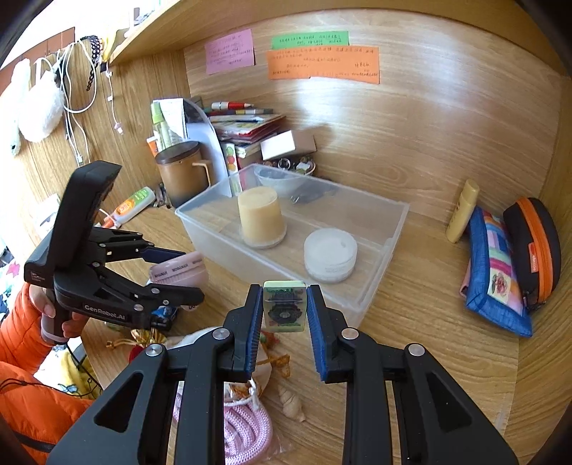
Prompt: How far back from the lens is the shell at 291,402, in inches? Round it.
Response: 6 inches.

Prompt: For the point at 244,153 and the point at 272,377, which is farther from the camera?
Response: The point at 244,153.

Prompt: Of the point at 345,280 and the point at 130,243, which is a longer way from the camera?
Response: The point at 345,280.

